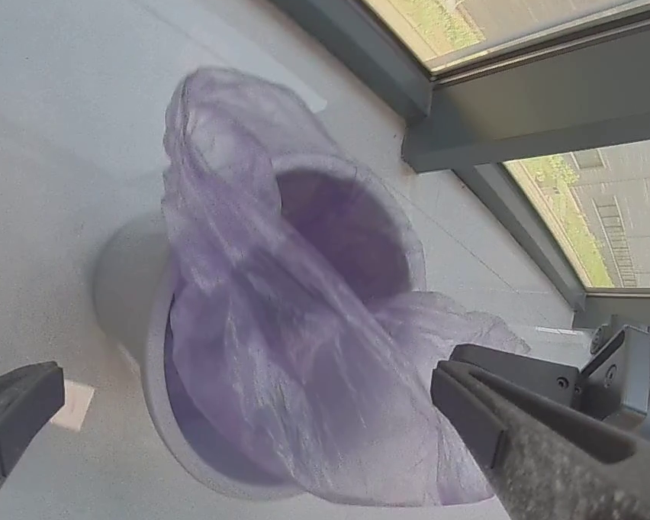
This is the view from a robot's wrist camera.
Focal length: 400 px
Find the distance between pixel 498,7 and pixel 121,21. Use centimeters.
about 55.2 centimetres
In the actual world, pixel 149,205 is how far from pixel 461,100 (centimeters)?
about 54.5 centimetres
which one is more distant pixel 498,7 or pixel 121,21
pixel 498,7
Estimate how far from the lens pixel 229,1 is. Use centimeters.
about 45.0 centimetres
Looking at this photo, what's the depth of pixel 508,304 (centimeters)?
about 111.3 centimetres
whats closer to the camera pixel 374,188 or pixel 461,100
pixel 374,188
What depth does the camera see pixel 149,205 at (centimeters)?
about 40.0 centimetres
